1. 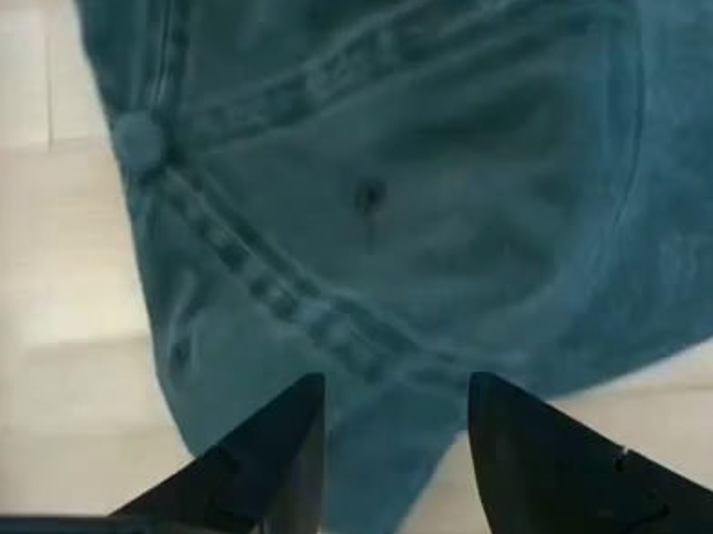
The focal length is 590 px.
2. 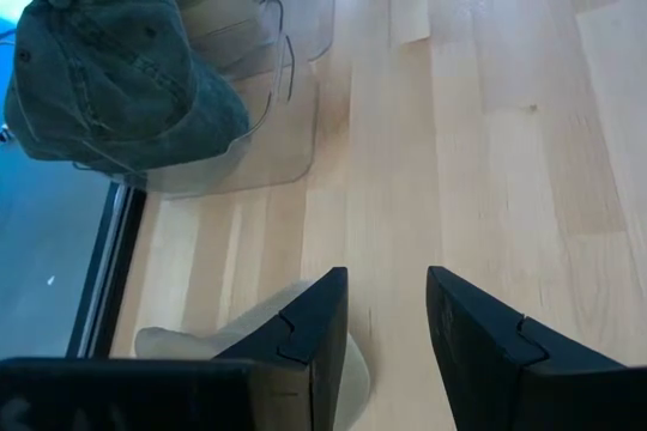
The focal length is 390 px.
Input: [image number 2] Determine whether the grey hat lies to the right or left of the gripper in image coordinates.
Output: left
